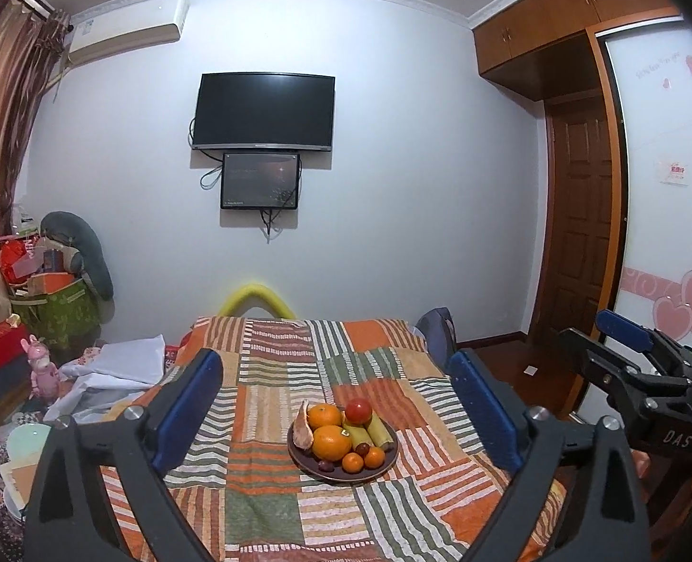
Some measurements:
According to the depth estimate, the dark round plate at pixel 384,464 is 0.41 m from the camera.
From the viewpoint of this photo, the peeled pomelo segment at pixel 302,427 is 0.45 m away.
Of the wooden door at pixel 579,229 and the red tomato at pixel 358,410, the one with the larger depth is the wooden door.
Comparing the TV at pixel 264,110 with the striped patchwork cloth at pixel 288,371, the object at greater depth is the TV.
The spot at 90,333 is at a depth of 1.23 m.
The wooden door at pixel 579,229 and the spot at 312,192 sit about 1.86 m from each other.
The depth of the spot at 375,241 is 1.66 m.
